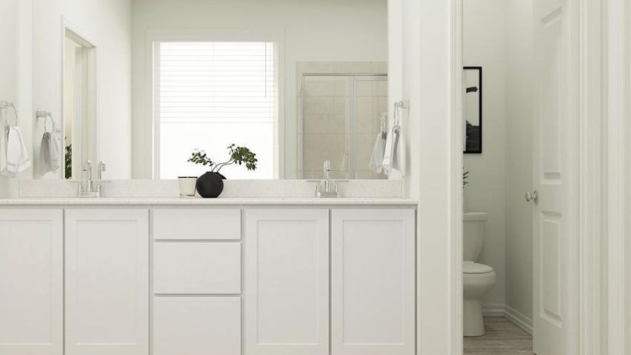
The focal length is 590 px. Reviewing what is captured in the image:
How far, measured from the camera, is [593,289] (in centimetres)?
272

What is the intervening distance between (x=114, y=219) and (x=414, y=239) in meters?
1.42

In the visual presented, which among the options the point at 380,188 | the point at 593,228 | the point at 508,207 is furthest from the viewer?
the point at 508,207

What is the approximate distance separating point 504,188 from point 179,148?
2244 millimetres

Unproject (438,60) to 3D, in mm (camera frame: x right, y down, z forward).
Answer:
(571, -540, 2750)

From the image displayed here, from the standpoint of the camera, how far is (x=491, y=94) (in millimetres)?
4115

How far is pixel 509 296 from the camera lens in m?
4.05

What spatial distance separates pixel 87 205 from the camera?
2.76 m

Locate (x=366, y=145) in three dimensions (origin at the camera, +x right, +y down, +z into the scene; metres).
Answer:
(0.28, -0.17, 3.23)

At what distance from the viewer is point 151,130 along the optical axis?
3.23m

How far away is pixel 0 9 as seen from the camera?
9.73 feet

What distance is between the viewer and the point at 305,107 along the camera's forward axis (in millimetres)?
3264

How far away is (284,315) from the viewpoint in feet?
9.14

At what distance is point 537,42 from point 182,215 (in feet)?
6.84

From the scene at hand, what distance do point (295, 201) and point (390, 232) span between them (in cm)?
47

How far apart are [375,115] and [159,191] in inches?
49.5

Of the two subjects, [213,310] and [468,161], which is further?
[468,161]

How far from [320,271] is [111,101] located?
152 centimetres

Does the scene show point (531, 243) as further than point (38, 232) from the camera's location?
Yes

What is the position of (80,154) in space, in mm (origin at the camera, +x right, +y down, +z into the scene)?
(-1305, -126, 3233)

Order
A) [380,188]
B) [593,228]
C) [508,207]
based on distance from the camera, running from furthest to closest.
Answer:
[508,207], [380,188], [593,228]

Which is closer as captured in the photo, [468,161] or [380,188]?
[380,188]

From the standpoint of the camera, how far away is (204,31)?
10.7ft
